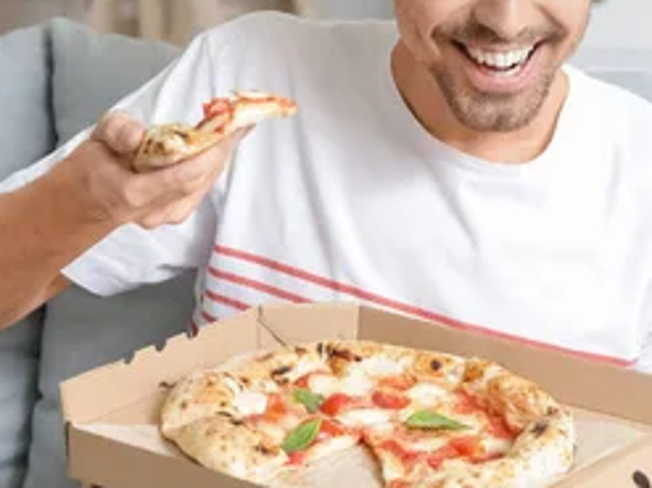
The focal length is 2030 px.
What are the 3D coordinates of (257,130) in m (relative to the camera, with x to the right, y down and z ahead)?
(-0.06, -0.09, 1.68)

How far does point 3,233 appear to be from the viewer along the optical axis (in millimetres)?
1594

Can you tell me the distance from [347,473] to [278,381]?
0.37ft

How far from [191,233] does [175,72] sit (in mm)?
136

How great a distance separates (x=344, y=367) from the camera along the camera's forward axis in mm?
1452

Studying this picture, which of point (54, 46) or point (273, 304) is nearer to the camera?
point (273, 304)

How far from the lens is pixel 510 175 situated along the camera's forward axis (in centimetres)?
159

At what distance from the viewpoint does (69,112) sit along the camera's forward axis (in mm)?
1898

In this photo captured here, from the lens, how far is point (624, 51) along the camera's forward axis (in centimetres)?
383

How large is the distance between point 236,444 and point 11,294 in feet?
1.35

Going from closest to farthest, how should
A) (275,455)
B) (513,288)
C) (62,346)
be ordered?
1. (275,455)
2. (513,288)
3. (62,346)

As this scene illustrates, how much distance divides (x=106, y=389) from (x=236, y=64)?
0.41 meters

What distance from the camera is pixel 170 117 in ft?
5.57

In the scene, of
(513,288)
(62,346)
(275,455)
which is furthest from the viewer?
(62,346)

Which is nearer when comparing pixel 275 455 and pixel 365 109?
pixel 275 455

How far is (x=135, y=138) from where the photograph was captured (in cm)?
139

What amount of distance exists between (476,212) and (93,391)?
1.23 feet

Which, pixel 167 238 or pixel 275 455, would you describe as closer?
pixel 275 455

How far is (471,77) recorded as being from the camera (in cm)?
154

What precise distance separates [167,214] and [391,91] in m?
0.29

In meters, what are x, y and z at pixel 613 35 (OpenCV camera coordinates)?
(0.55, -0.40, 3.83)

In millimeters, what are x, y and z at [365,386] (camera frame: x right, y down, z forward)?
(28, 100, 1435)

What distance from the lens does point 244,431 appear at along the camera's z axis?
1314mm
